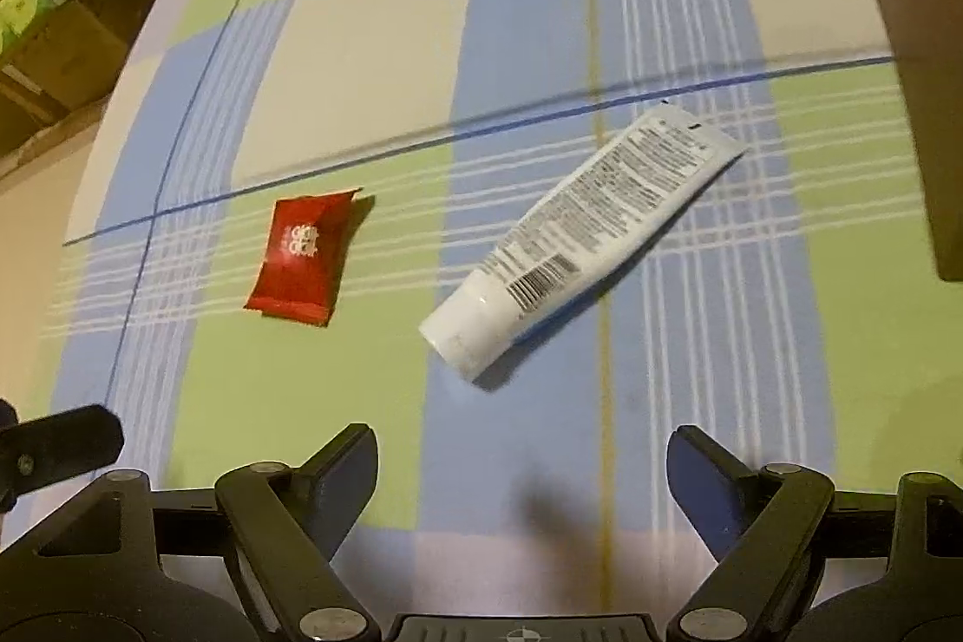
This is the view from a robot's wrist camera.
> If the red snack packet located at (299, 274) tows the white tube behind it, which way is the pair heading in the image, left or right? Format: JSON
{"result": "left"}
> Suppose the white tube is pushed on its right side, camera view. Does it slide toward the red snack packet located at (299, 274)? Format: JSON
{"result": "yes"}
